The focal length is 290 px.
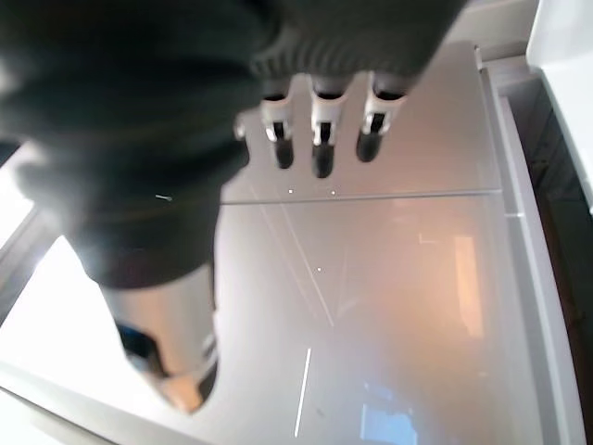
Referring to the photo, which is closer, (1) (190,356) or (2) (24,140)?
(2) (24,140)

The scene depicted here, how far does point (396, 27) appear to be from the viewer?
0.064 metres

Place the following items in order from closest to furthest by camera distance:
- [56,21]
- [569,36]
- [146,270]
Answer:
1. [56,21]
2. [146,270]
3. [569,36]

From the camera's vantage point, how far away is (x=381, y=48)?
0.069 meters

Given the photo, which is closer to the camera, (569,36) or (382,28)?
(382,28)

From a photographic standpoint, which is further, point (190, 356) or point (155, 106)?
point (190, 356)

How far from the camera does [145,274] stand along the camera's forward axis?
6.3 cm

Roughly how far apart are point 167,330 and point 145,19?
0.206ft

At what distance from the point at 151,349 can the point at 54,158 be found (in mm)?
49

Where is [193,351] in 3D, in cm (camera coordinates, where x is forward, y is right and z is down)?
(8.1, -2.4, 3.2)

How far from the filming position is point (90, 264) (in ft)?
0.202

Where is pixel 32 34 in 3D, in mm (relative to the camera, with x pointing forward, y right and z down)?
(39, -34, -27)

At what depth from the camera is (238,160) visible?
0.211 ft

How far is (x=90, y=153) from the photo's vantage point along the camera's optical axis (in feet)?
0.163

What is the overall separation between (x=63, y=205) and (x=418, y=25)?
82mm

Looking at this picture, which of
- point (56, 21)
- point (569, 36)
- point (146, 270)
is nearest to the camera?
point (56, 21)

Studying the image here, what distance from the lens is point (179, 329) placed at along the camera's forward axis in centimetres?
7.4

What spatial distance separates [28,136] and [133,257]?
0.027 meters

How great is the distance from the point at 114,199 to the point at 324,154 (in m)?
0.159

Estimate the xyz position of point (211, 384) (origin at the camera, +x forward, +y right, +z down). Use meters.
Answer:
(0.096, -0.023, 0.048)

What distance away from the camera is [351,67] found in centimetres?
7.3

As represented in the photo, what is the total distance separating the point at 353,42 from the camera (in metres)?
0.065

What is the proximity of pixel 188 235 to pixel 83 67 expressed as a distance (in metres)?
0.033
